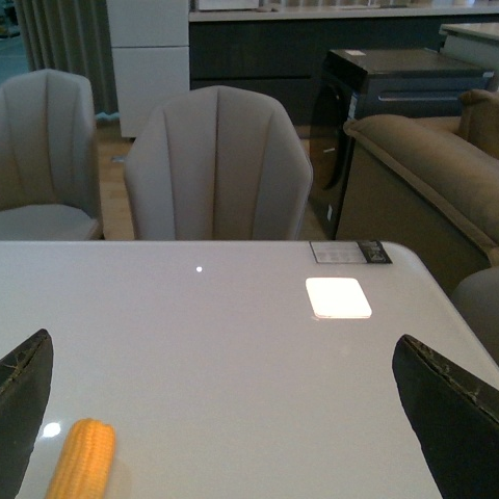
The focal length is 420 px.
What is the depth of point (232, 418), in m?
0.49
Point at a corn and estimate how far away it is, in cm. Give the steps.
Location: (81, 461)
Edge pixels: (61, 455), (109, 473)
Apparent size = √((109 − 61)² + (473 − 455)²) = 51 px
Real size ≈ 4.9 cm
Distance from the camera = focal length × real size / apparent size = 420 × 4.9 / 51 = 40.4 cm
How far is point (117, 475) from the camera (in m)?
0.42
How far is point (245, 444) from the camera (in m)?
0.46
